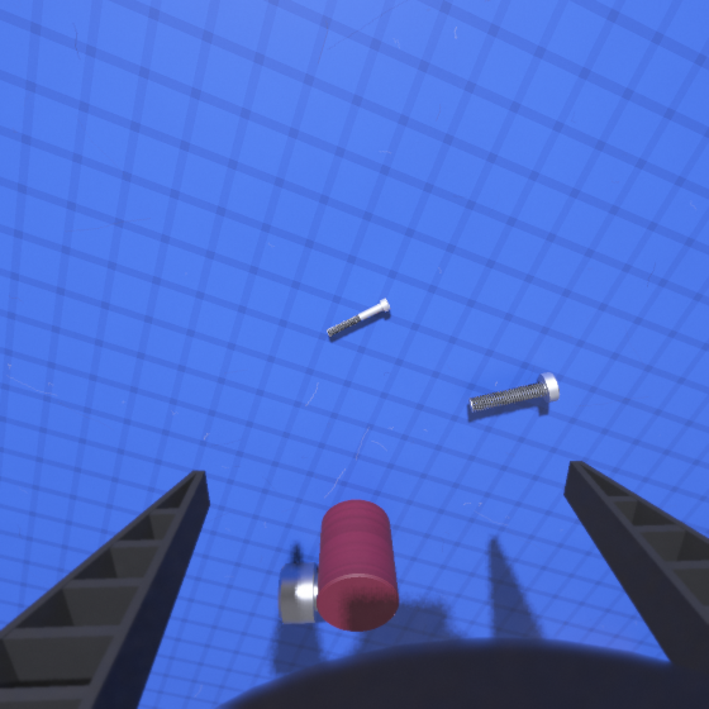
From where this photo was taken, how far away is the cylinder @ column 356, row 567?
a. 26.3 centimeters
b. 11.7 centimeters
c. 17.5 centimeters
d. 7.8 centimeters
c
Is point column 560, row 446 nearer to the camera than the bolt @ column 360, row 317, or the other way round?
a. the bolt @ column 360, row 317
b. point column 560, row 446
a
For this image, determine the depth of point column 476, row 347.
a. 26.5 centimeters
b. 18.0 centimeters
b
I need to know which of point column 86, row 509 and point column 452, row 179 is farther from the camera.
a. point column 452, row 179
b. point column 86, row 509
b
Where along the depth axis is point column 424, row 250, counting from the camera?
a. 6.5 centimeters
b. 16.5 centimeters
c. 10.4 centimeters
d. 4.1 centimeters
b
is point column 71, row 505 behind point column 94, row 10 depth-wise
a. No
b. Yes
b
